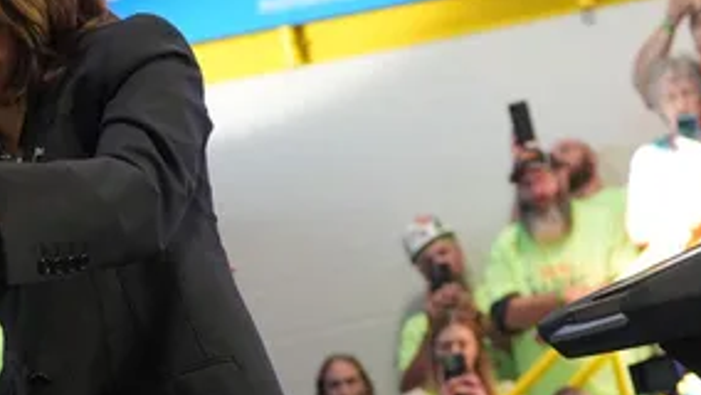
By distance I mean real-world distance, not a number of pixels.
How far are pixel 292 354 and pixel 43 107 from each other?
508 cm

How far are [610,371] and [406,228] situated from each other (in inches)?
35.8

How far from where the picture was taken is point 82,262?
153 centimetres

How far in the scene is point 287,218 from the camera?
22.8ft

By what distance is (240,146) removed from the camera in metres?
6.98

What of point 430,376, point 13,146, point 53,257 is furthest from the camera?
point 430,376

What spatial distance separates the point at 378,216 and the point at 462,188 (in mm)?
328

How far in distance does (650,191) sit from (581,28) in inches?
36.2

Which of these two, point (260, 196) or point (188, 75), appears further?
point (260, 196)

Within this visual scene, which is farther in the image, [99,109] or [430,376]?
[430,376]

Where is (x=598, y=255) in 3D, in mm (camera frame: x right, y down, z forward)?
(872, 204, 6549)

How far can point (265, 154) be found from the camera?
698cm

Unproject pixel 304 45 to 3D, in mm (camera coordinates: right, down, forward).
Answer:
(-177, -587, 7171)

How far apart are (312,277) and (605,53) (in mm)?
1381

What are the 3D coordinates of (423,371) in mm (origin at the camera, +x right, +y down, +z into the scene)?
(257, 614, 6584)

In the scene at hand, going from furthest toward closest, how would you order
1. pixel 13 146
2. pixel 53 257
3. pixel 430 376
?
pixel 430 376 > pixel 13 146 > pixel 53 257

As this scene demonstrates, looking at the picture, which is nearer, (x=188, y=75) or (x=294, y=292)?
(x=188, y=75)

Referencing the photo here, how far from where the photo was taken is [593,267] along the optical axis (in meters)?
6.56

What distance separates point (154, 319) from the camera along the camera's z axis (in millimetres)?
1676

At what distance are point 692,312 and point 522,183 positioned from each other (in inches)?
214

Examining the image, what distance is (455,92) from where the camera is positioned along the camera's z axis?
275 inches

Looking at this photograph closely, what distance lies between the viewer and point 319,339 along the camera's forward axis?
681 centimetres

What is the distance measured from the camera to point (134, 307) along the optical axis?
1674 millimetres
